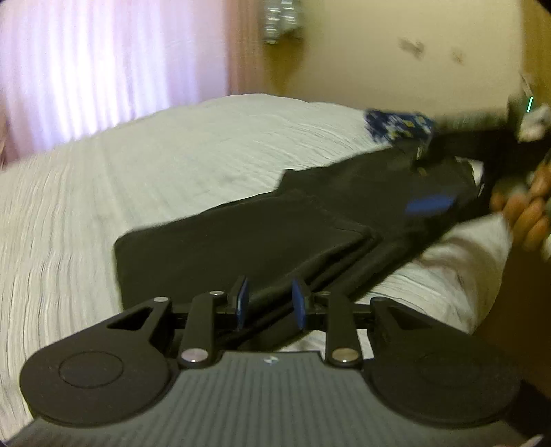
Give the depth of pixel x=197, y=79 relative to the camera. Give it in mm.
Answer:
around 1740mm
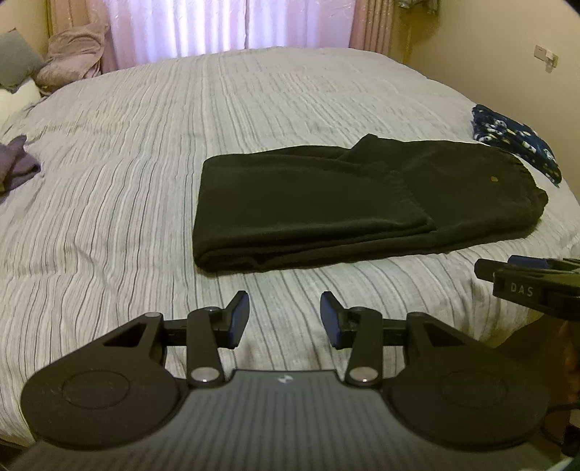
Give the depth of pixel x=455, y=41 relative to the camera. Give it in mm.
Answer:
around 1315mm
